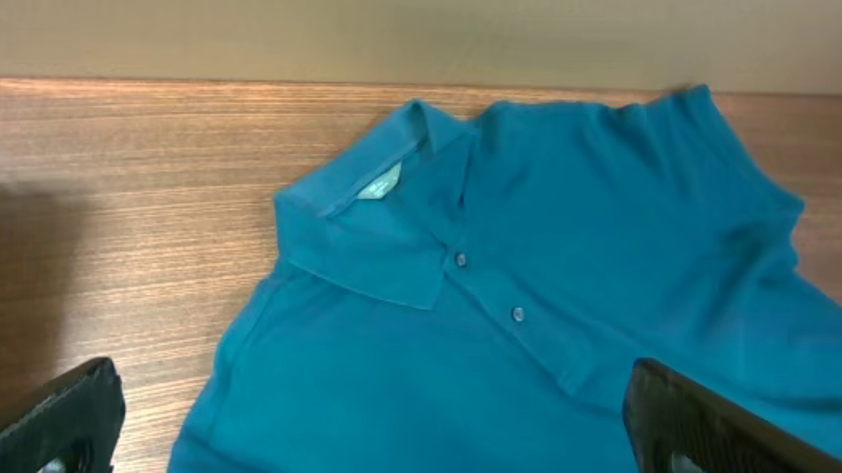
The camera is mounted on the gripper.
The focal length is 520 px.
hmm, the shirt at (571,247)... left of my hand or right?
Answer:
right
How far from the camera would you say the collar is? Round it. Spell it out.
Answer:
thirty-nine centimetres
how far do the fingers have to go forward to get to the shirt at (571,247)
Round it. Spell it out.
Answer:
thirty-one centimetres
